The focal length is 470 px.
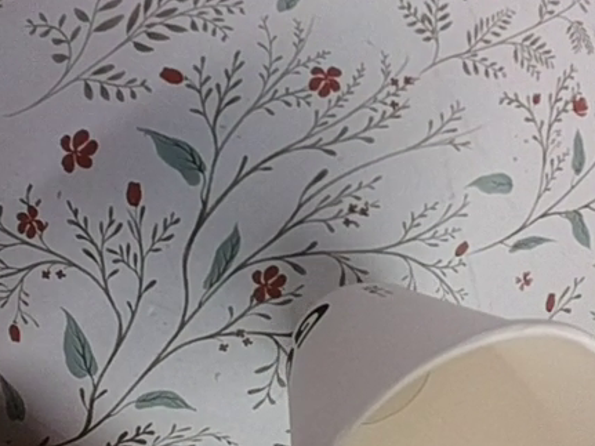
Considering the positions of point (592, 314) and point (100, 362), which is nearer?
point (100, 362)

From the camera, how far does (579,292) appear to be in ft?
0.768

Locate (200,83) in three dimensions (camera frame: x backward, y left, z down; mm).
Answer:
(-179, 38, -56)

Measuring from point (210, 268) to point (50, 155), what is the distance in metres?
0.081

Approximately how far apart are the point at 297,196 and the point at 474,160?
0.086 metres

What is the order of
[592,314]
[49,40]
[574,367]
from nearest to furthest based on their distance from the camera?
[574,367], [49,40], [592,314]

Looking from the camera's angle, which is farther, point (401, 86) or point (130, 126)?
point (401, 86)

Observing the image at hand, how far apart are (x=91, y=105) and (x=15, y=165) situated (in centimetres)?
4.0

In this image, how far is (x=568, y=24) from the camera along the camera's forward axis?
8.27 inches

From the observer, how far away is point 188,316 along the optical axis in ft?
0.628

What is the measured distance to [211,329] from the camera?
19.4 cm

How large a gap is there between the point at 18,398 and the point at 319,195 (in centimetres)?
16.6

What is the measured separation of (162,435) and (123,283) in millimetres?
74

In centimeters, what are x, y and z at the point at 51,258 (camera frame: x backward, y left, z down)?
(-17.6, 10.2, 1.4)

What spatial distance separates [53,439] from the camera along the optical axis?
0.185 m

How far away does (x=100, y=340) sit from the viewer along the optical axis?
0.606ft

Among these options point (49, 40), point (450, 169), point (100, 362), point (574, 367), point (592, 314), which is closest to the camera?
point (574, 367)

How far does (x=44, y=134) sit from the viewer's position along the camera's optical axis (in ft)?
0.555

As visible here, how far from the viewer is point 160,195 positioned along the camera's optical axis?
0.182 meters

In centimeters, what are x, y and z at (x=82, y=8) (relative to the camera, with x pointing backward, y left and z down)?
(-16.5, 8.7, -8.8)

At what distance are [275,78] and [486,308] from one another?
0.150 metres

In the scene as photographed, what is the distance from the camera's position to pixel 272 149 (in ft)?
0.620

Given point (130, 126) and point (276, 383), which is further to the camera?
point (276, 383)
